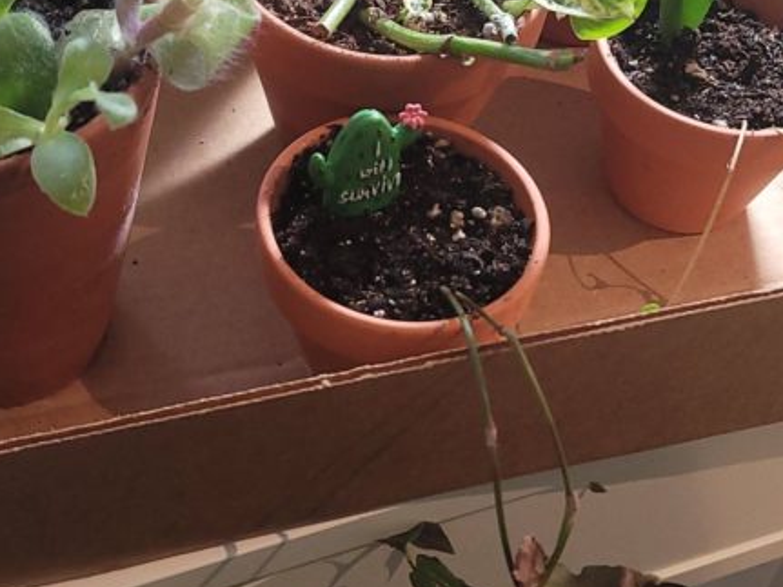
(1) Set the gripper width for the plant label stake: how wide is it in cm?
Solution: 2.5 cm
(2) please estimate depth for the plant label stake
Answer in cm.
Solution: 59.4 cm
